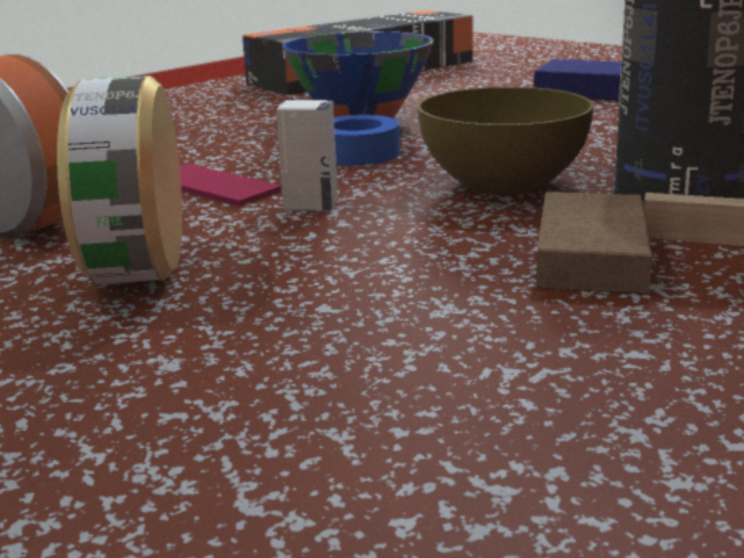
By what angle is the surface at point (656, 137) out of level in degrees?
90
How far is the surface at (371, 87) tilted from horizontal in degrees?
62
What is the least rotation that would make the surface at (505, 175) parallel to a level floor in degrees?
53
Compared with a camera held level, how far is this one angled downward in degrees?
23
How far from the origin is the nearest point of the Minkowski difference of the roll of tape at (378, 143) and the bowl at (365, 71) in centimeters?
2
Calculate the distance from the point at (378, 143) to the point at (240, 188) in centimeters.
9
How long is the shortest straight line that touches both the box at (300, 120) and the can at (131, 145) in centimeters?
6
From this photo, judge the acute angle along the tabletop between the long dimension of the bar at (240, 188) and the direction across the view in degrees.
40
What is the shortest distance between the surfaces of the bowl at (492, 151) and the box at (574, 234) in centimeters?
3
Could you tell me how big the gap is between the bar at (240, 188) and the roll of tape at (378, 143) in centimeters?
6
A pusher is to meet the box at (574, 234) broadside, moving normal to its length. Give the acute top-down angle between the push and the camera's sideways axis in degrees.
14
